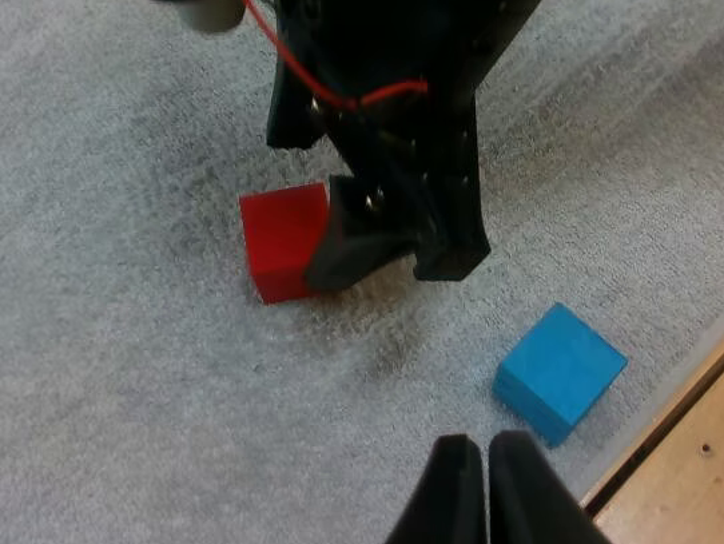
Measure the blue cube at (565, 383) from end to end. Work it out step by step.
True span ≈ 3.9 cm
Endpoints: (519, 342), (592, 406)
Span in the image = √((592 - 519)² + (406 - 342)²) = 97 px
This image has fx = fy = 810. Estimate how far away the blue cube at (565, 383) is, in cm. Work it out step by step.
Distance from the camera = focal length × true span / span in the image = 810 × 3.9 / 97 = 32.6 cm
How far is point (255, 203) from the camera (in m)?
0.371
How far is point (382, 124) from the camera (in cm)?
27.0
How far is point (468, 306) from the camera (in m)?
0.395
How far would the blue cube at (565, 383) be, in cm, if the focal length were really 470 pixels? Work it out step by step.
Distance from the camera = focal length × true span / span in the image = 470 × 3.9 / 97 = 18.9 cm
